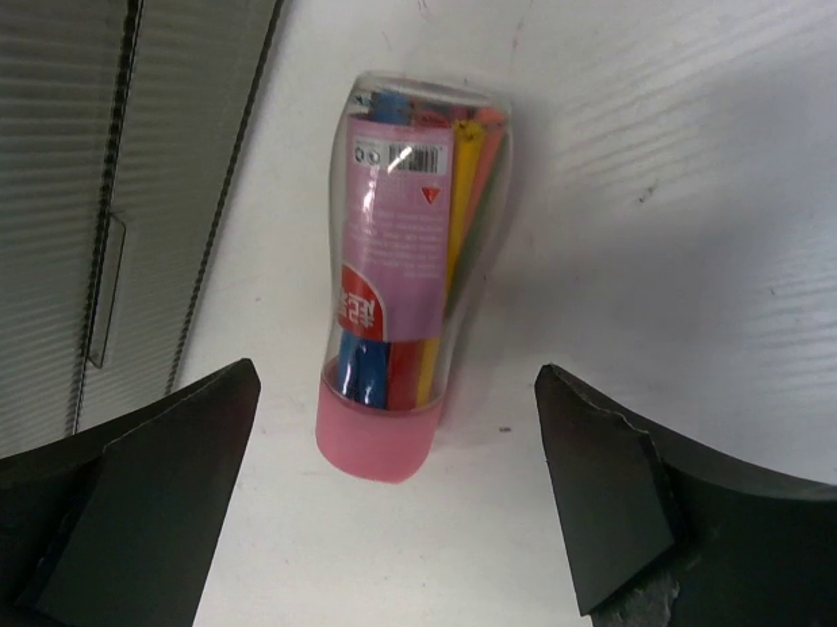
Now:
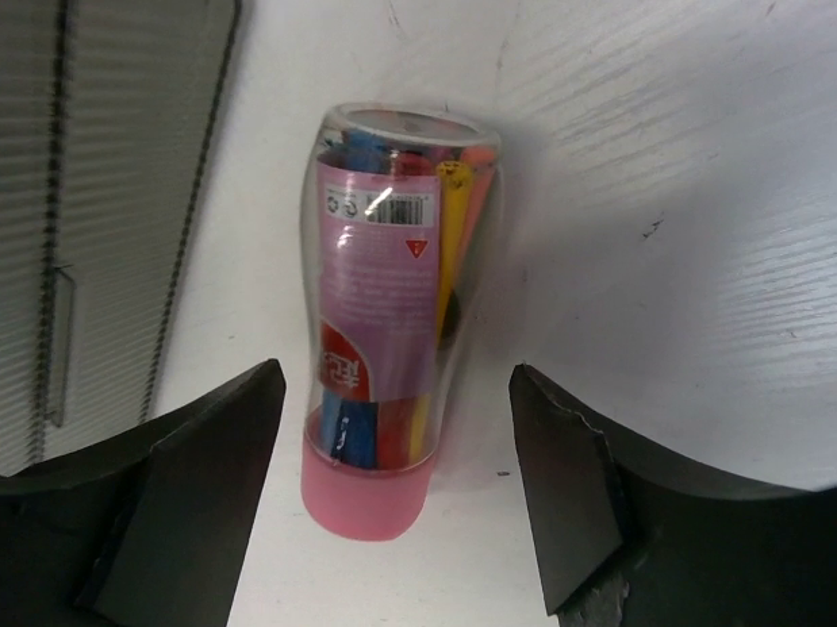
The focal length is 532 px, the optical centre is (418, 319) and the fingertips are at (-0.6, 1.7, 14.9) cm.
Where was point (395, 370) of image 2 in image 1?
[407, 311]
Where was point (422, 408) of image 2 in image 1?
[431, 352]
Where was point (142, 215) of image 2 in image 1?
[187, 171]
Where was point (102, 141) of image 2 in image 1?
[158, 96]
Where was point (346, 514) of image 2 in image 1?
[357, 452]
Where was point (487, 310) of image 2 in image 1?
[495, 272]
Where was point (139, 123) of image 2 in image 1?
[191, 84]
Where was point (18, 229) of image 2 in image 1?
[82, 170]
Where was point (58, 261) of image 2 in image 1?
[113, 206]
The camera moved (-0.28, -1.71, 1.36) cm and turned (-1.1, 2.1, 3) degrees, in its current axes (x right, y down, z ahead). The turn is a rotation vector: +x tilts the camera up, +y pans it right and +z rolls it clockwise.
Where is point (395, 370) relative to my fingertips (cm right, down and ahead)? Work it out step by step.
Same point in image 1: (407, 311)
Lens distortion: small
Corrected for the turn = (407, 311) rotated by (1.1, -2.1, -3) degrees = (387, 302)
Disparity in y = 302 − 370 = -68 px
Pixels from centre = 302 − 319 = -17 px
Depth = (focal length × move down − pixels from centre × move ahead) / disparity = (532 × (-1.71) − (-17) × 1.36) / (-68) = (-909.72 − (-23.12)) / (-68) = -886.6 / (-68) = 13.0 cm
Right of the camera = (x − centre x) × depth / focal length = (395 − 418) × 13.0 / 532 = -0.6 cm
Down from the camera = (y − centre y) × depth / focal length = (370 − 319) × 13.0 / 532 = 1.2 cm
From the fingertips = (right, down, depth) − fingertips = (-0.6, 1.2, 13.0) − (-0.6, 1.7, 14.9) = (0.0, -0.5, -1.9) cm
Between the fingers? maybe
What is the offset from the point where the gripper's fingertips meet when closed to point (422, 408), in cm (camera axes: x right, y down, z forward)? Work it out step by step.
Same point in image 1: (431, 352)
Lens distortion: small
Corrected for the turn = (431, 352) rotated by (1.1, -2.1, -3) degrees = (413, 342)
Disparity in y = 342 − 408 = -66 px
Pixels from centre = 342 − 319 = 23 px
Depth = (focal length × move down − pixels from centre × move ahead) / disparity = (532 × (-1.71) − 23 × 1.36) / (-66) = (-909.72 − 31.28) / (-66) = -941 / (-66) = 14.3 cm
Right of the camera = (x − centre x) × depth / focal length = (422 − 418) × 14.3 / 532 = 0.1 cm
Down from the camera = (y − centre y) × depth / focal length = (408 − 319) × 14.3 / 532 = 2.4 cm
From the fingertips = (right, down, depth) − fingertips = (0.1, 2.4, 14.3) − (-0.6, 1.7, 14.9) = (0.7, 0.7, -0.6) cm
Between the fingers? yes
